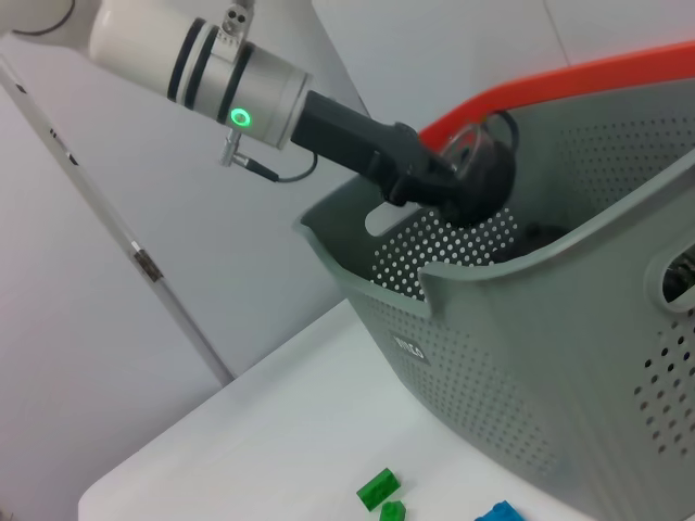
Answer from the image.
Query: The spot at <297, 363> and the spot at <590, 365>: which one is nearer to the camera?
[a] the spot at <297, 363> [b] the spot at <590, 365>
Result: b
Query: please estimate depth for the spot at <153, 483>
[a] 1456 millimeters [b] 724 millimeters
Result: b
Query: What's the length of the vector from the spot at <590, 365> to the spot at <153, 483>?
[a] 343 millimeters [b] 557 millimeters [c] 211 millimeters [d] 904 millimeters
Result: b
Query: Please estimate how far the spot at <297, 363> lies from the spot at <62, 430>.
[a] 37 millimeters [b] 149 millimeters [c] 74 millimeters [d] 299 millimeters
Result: d
